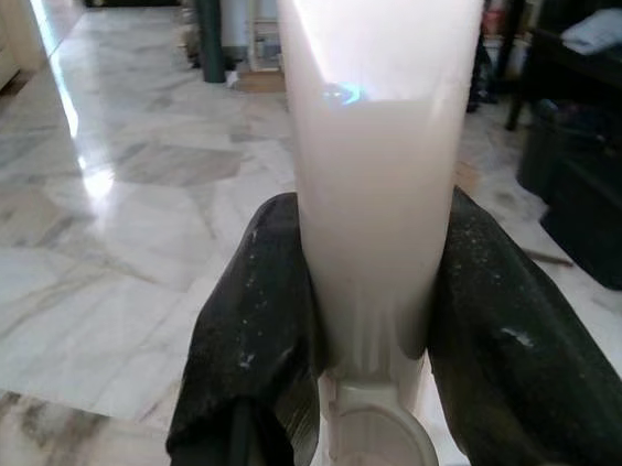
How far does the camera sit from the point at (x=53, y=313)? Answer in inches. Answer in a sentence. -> The range from the camera to the point at (x=53, y=313) is 42.7 inches.
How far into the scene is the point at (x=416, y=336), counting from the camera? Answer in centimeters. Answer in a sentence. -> Relative to the camera, the point at (x=416, y=336) sits at a depth of 7.0 centimeters.
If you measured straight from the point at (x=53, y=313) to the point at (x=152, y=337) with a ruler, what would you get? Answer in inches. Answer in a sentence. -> A straight line from the point at (x=53, y=313) to the point at (x=152, y=337) would be 10.4 inches long.
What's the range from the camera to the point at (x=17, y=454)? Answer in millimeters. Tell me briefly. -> The point at (x=17, y=454) is at a depth of 845 millimeters.
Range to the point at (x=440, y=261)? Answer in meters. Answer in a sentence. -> The distance from the camera to the point at (x=440, y=261) is 0.066 meters.
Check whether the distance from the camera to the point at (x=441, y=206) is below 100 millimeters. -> Yes.
